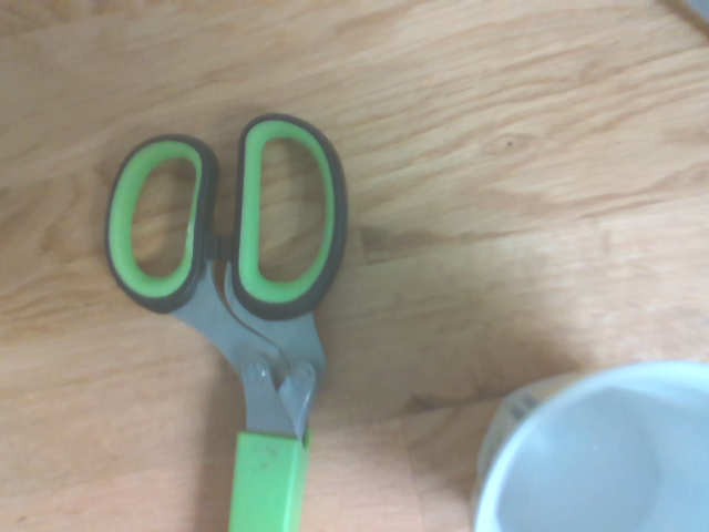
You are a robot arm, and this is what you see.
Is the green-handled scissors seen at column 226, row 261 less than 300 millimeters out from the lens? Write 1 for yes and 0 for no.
1
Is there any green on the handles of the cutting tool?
Yes, inside the finger loops
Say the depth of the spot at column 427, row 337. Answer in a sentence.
Seen from the camera, the spot at column 427, row 337 lies at a depth of 217 millimeters.
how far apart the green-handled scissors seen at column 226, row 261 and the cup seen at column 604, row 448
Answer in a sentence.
The green-handled scissors seen at column 226, row 261 and the cup seen at column 604, row 448 are 131 millimeters apart.
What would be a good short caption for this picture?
Scissors and a cup on wood
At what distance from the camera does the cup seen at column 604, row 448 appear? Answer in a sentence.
In this image, the depth of the cup seen at column 604, row 448 is roughly 211 millimeters.
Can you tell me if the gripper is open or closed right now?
I can't tell, because the gripper's jaws aren't clearly visible in this photo.
